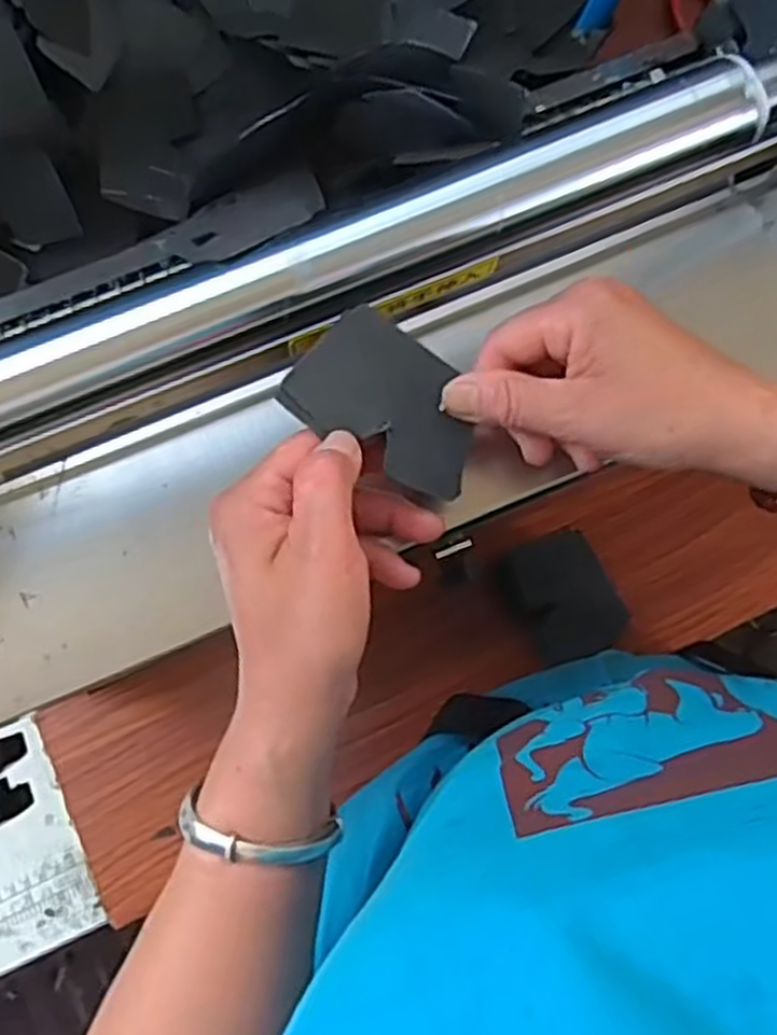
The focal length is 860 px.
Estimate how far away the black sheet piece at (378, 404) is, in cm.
34.9
